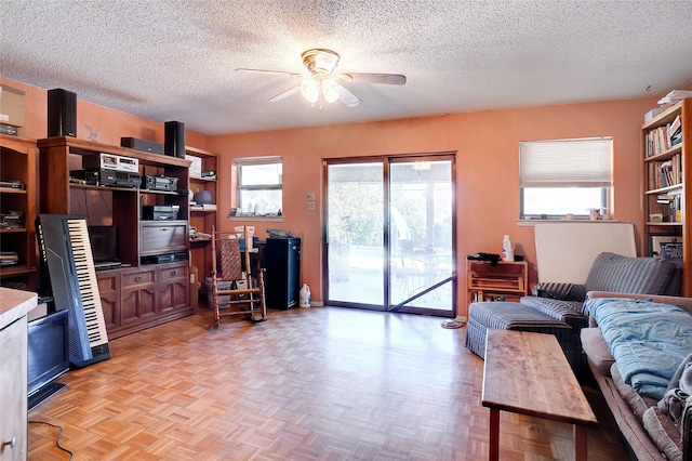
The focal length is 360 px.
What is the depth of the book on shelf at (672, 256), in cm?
322.9
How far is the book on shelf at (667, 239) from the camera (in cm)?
342.0
